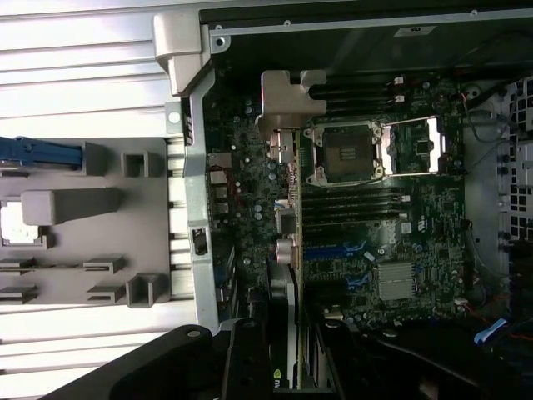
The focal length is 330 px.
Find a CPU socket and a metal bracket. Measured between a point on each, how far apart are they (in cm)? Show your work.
CPU socket: pixel (346, 150), depth ≈ 38.9 cm
Metal bracket: pixel (180, 37), depth ≈ 23.4 cm
Offset in the image plane ≈ 16.7 cm
Depth offset = 38.9 - 23.4 = 15.5 cm
Distance = √(offset in the image plane² + depth offset²) = √(16.7² + 15.5²) = 22.8 cm
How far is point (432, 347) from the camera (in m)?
0.094
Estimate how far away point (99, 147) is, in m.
0.388
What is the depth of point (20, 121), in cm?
40.2
